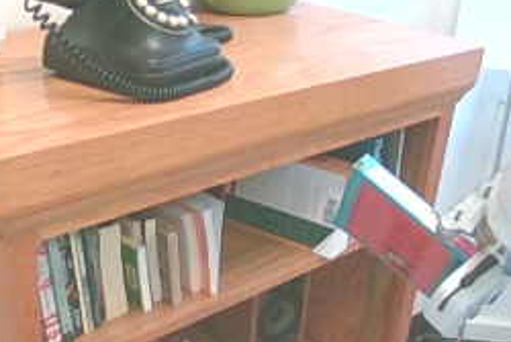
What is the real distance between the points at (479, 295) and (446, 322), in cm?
4.7
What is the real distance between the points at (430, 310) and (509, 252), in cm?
10.7
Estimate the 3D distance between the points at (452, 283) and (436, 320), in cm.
5.2
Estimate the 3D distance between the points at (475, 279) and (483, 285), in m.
0.019
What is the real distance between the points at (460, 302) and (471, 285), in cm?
2.2
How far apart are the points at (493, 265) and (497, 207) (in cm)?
6.4
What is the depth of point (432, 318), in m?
0.836
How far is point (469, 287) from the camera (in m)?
0.777
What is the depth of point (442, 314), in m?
0.816
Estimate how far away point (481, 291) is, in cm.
79.0
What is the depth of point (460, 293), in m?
0.785
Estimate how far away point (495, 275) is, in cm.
79.6
